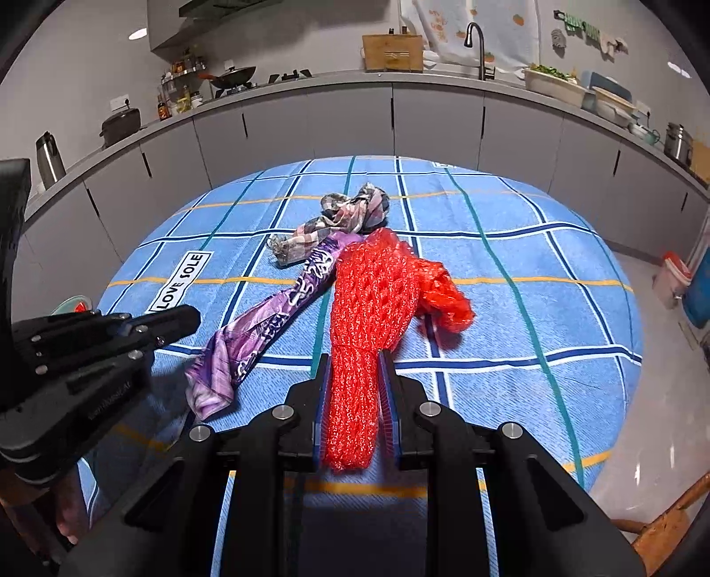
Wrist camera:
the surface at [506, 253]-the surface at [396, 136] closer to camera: surface at [506, 253]
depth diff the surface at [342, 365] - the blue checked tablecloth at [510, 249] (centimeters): -12.5
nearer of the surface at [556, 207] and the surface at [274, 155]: surface at [556, 207]
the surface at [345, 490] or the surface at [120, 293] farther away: surface at [120, 293]
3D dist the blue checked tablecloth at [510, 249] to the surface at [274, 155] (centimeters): 149.1
